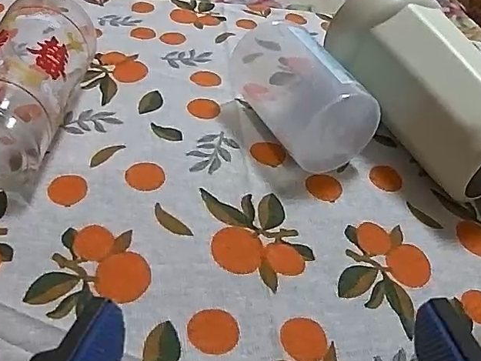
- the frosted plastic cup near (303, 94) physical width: 52 mm
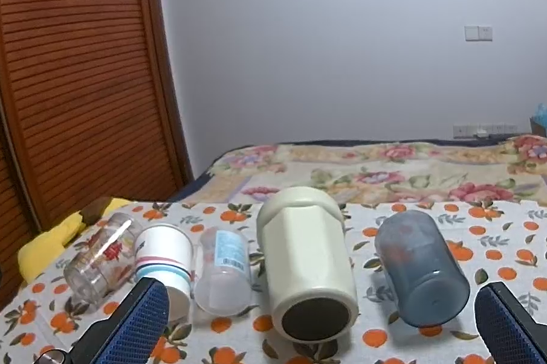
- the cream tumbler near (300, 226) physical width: 70 mm
